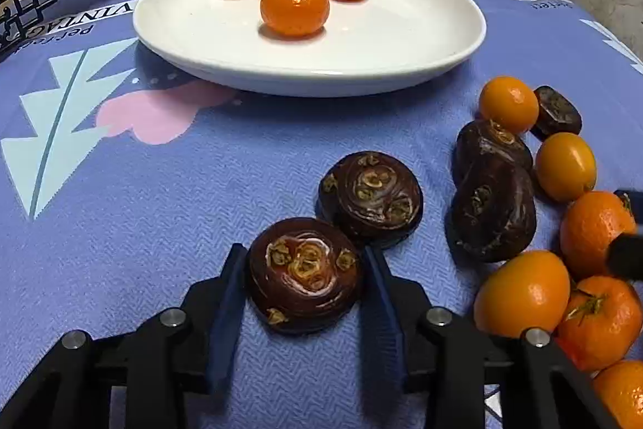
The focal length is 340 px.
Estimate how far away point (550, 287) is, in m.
0.089
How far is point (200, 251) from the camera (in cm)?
12.8
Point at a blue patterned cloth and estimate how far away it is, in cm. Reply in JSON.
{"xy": [103, 181], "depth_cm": 14.7}
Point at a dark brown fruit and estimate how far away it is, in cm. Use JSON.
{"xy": [303, 278], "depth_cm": 10.2}
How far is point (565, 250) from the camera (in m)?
0.116
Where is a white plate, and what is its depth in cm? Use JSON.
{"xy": [416, 26], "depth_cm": 24.4}
